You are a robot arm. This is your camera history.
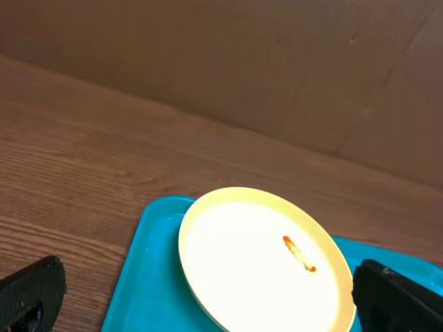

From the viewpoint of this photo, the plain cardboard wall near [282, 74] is 57.2 centimeters away.
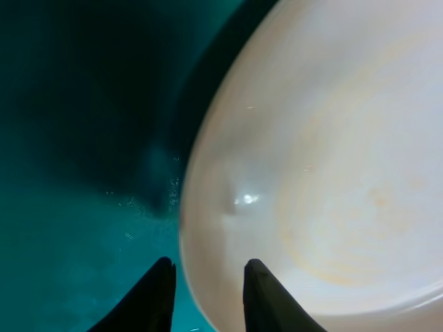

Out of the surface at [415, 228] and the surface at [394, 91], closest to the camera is the surface at [394, 91].
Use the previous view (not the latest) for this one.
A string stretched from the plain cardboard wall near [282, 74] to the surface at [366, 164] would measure 28.8 centimeters.
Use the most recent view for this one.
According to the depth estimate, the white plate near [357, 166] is 11.5 centimeters from the camera.
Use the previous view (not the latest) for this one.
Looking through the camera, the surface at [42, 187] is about 31.7 centimeters away.
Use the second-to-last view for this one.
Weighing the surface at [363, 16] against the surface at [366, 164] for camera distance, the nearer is the surface at [363, 16].
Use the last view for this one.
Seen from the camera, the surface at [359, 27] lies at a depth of 9.1 centimeters.
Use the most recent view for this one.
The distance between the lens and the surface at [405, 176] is 12.2 centimeters.
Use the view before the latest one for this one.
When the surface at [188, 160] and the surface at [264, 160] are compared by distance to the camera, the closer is the surface at [188, 160].
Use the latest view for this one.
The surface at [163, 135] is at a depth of 9.2 centimeters.
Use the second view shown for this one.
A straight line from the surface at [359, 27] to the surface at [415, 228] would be 9.5 centimeters long.
